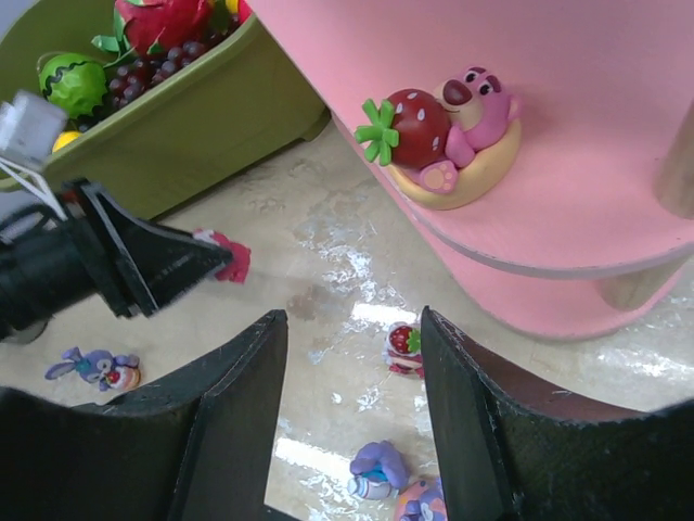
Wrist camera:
Pixel (486, 276) sits deeper in the scene than pixel (41, 160), by 8.7 cm.
For pixel (209, 121) versus pixel (269, 319), the deeper object is pixel (209, 121).
The distance separating pixel (11, 203) and pixel (209, 121) is roughly 45.7 cm.
